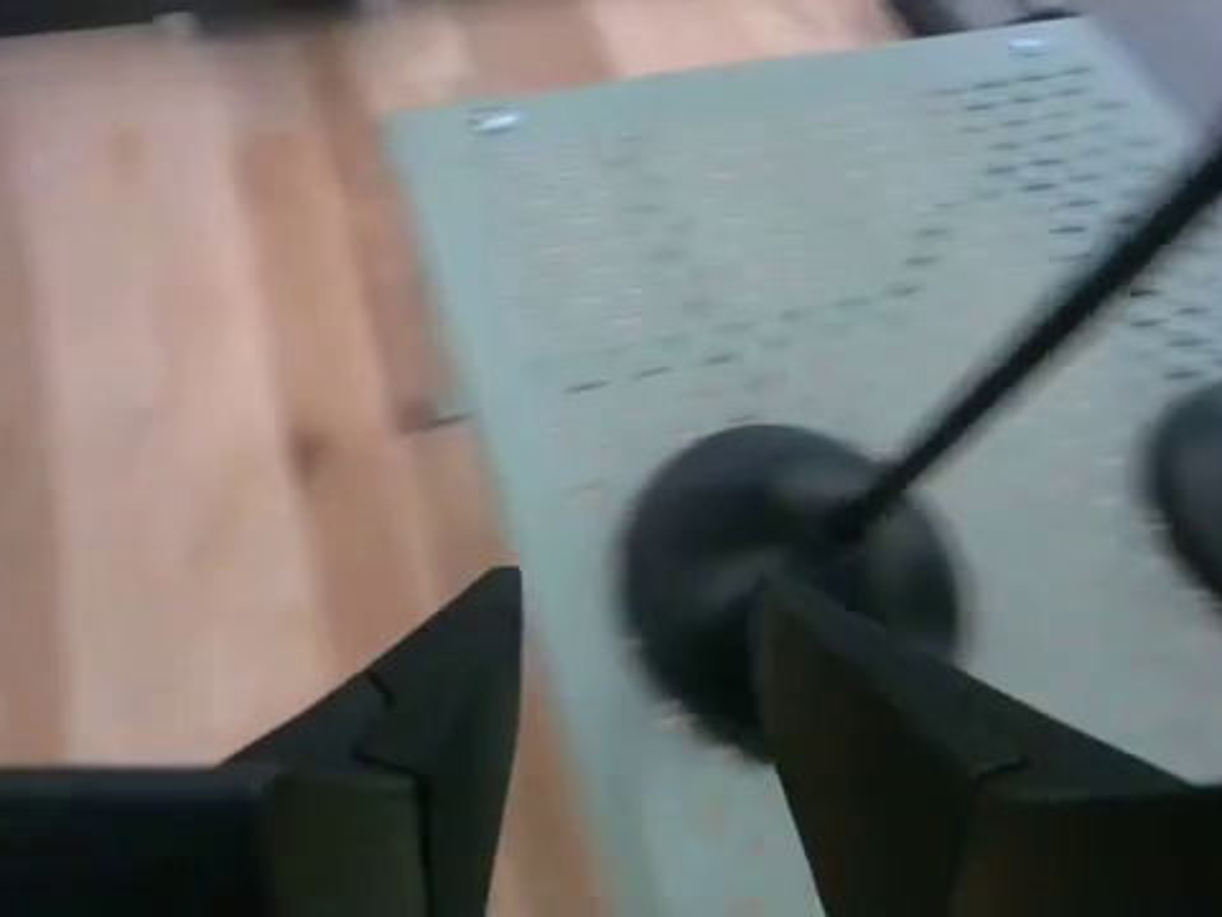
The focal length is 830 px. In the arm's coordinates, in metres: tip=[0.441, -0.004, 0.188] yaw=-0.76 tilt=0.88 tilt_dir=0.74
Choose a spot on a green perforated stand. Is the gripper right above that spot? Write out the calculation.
Green perforated stand: pixel (767, 230)
Where the gripper would land: (599, 697)
Gap right in the picture ≈ 0.045 m
Gap up in the picture ≈ 0.117 m
Picture right, in the arm's axes = (cos(yaw), sin(yaw)) = (cos(-0.76), sin(-0.76)) = (0.725, -0.689)
Picture up, in the arm's axes = (-sin(yaw), cos(yaw)) = (0.689, 0.725)
Move = gap right × picture right + gap up × picture up = 0.045 × (0.725, -0.689) + 0.117 × (0.689, 0.725) = (0.113, 0.054) m
New position = tip + move = (0.441, -0.004) + (0.113, 0.054) = (0.554, 0.050) m
Length of the move = √(0.113² + 0.054²) = 0.125 m
Lined up (within 0.02 m)? 0.125 ≥ 0.02, so no
